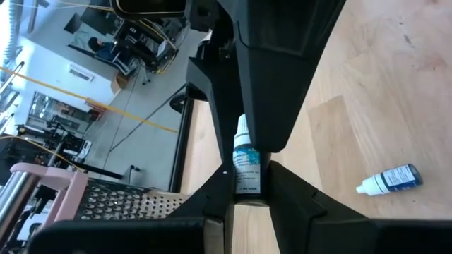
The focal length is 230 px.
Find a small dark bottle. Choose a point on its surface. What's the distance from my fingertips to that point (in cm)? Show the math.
Where the fingertips would meet: pixel (249, 169), depth ≈ 11.0 cm
Small dark bottle: pixel (251, 161), depth ≈ 9.6 cm
Ahead = object depth - fingertip depth = 9.6 - 11.0 = -1.4 cm
Right of the fingertips ≈ 0.0 cm
Down from the fingertips ≈ -0.6 cm
Distance = √(ahead² + right² + down²) = √((-1.4)² + 0.0² + (-0.6)²) = 1.5 cm
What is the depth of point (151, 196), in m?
0.306
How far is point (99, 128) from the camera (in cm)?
504.7
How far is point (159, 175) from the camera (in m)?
2.541
